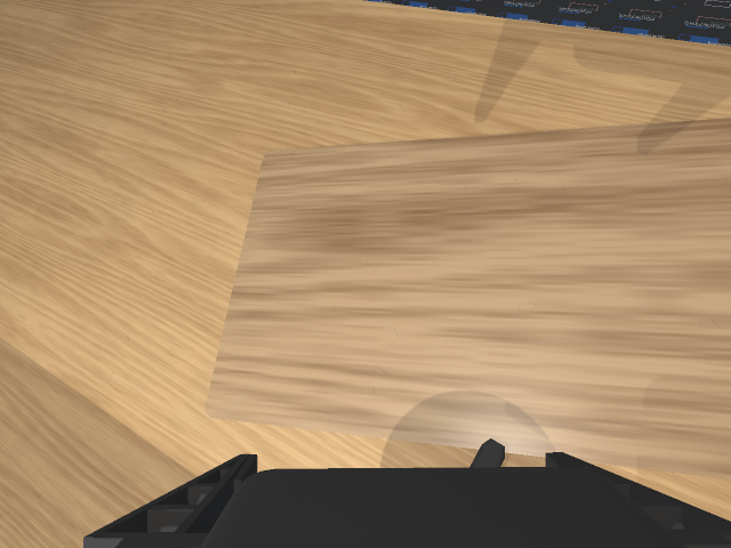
In its own frame, the gripper should go toward point column 232, row 150 by 0.135 m to the left and 0.173 m up.
In its own frame, the gripper should go toward point column 717, row 62 by 0.241 m to the right and 0.210 m up.
In its own frame, the gripper should go toward point column 447, row 198 by 0.050 m to the right and 0.116 m up.
Ignoring sideways offset, point column 717, row 62 is ahead of the fingertips along the tool axis by 0.197 m.
